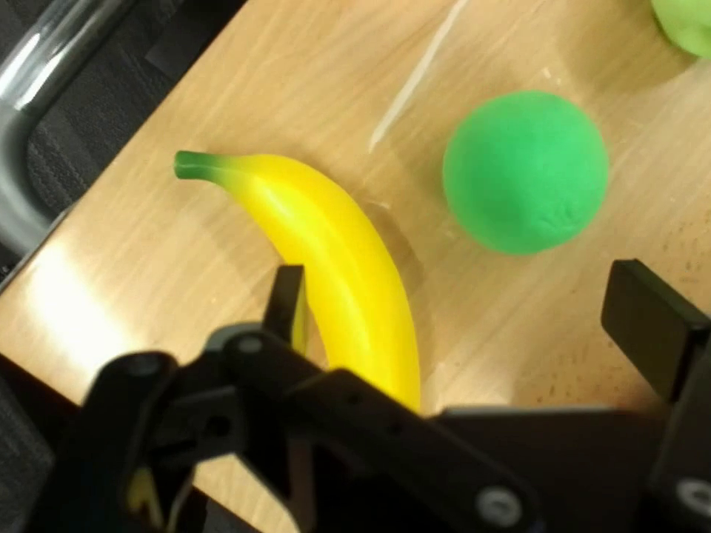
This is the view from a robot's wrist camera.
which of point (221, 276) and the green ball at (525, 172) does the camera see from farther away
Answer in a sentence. Comparing how far point (221, 276) and the green ball at (525, 172) are from the camera, the farther is point (221, 276).
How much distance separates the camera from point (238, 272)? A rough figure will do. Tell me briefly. Point (238, 272) sits 0.23 metres from the camera.
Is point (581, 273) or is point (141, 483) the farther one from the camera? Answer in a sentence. Between point (581, 273) and point (141, 483), the more distant from the lens is point (581, 273).
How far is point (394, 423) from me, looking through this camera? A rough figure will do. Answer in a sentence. Relative to the camera, point (394, 423) sits at a depth of 0.08 metres.
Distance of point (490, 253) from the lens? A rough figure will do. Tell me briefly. The depth at point (490, 253) is 0.24 metres.
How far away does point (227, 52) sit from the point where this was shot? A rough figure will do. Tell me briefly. The camera is separated from point (227, 52) by 0.22 metres.
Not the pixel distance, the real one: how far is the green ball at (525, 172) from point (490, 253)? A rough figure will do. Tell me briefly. The green ball at (525, 172) and point (490, 253) are 0.06 metres apart.
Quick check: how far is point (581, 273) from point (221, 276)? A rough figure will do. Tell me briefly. As the crow flies, point (581, 273) to point (221, 276) is 0.16 metres.
